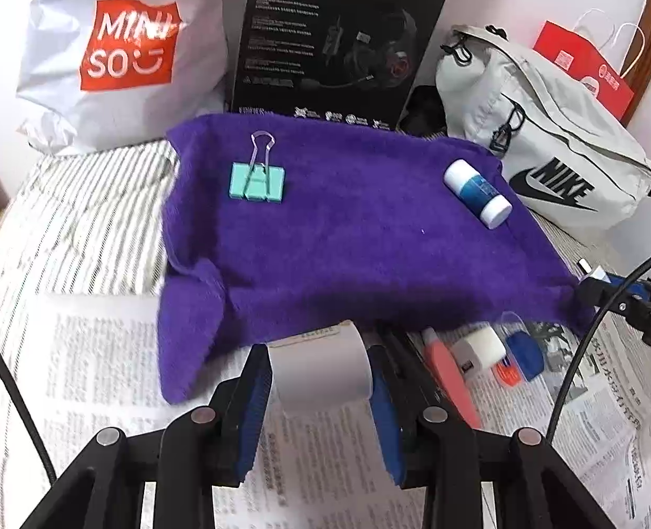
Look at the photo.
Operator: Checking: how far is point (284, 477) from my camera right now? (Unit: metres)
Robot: I'd say 0.14 m.
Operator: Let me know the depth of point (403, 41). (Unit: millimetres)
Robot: 295 mm.
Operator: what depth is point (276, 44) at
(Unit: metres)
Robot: It's about 0.28 m away.
